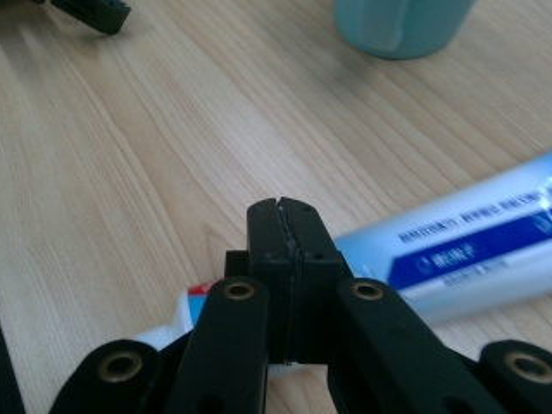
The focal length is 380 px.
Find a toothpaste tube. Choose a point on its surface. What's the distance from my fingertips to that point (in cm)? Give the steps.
Where the fingertips would meet: at (275, 228), depth ≈ 11.2 cm
Toothpaste tube: at (506, 242), depth ≈ 12.7 cm
Ahead = object depth - fingertip depth = 12.7 - 11.2 = 1.5 cm
Right of the fingertips ≈ 8.0 cm
Down from the fingertips ≈ 0.6 cm
Distance = √(ahead² + right² + down²) = √(1.5² + 8.0² + 0.6²) = 8.2 cm
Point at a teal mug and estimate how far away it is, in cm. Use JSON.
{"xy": [395, 38], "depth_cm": 17.0}
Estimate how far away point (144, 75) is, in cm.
22.0
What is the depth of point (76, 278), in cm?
17.2
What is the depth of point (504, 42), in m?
0.195
